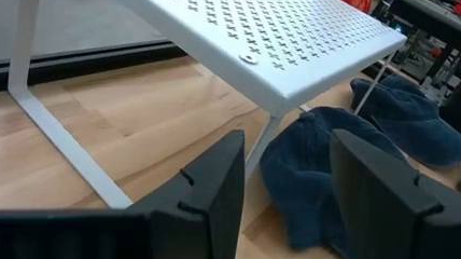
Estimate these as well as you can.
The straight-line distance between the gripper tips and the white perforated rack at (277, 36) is 12 cm.
